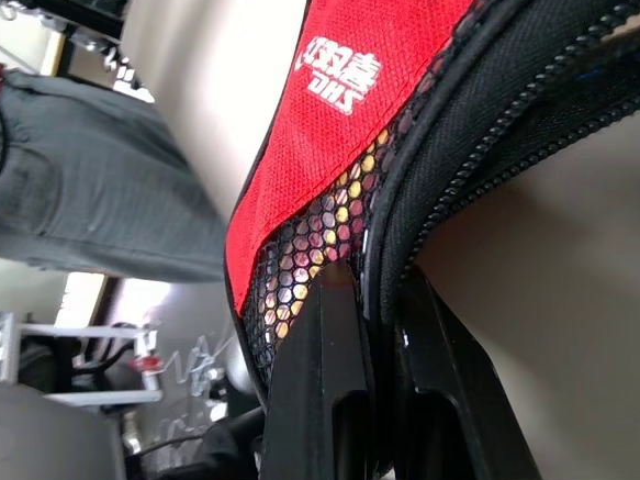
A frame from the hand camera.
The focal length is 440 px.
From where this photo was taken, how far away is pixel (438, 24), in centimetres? around 8.7 centimetres
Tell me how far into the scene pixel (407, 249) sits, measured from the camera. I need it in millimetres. around 72 millimetres
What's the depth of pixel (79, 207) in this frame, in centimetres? around 63.7 centimetres
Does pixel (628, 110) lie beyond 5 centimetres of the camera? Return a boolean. true
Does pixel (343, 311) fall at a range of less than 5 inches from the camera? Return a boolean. true
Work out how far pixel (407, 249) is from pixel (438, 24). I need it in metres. around 0.049 metres
